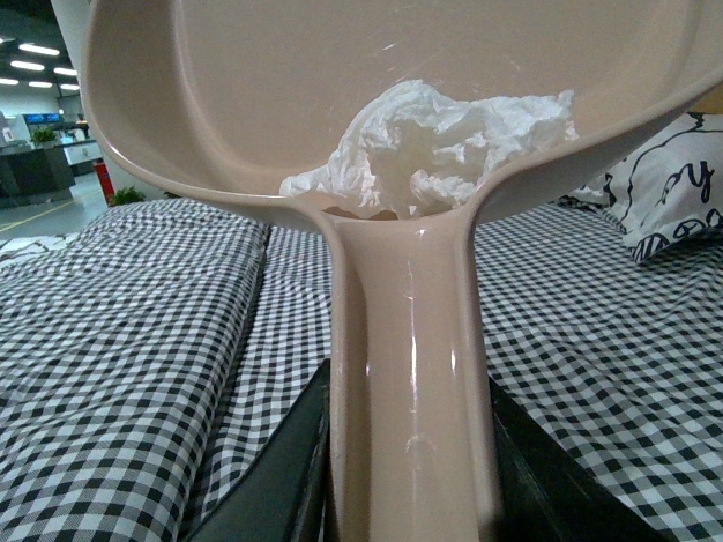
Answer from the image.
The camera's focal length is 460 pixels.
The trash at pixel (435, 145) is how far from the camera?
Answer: The trash at pixel (435, 145) appears at a camera distance of 13.6cm.
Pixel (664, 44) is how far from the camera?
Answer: Pixel (664, 44) appears at a camera distance of 14.8cm.
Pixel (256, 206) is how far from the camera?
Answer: Pixel (256, 206) appears at a camera distance of 10.2cm.
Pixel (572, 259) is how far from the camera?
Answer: Pixel (572, 259) appears at a camera distance of 83.4cm.
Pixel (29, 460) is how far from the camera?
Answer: Pixel (29, 460) appears at a camera distance of 36.1cm.
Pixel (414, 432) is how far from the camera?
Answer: Pixel (414, 432) appears at a camera distance of 8.2cm.
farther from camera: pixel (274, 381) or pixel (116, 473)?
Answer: For pixel (274, 381) versus pixel (116, 473), the deeper object is pixel (274, 381).
